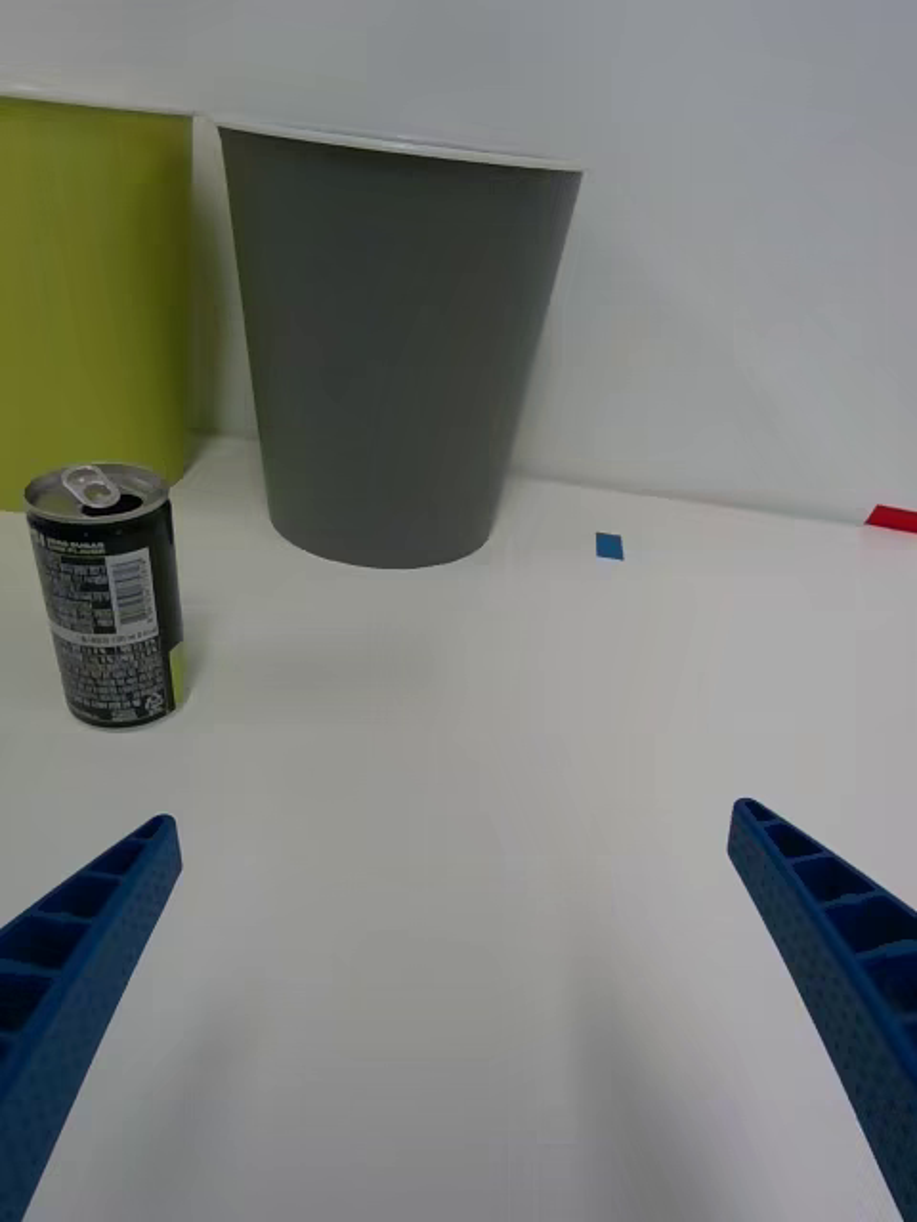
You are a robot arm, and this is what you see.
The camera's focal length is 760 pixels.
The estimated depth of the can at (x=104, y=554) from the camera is 28 centimetres.
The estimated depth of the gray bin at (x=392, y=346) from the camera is 39 centimetres.
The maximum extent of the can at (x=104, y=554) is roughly 11 centimetres.
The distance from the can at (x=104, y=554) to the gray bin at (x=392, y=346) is 19 centimetres.
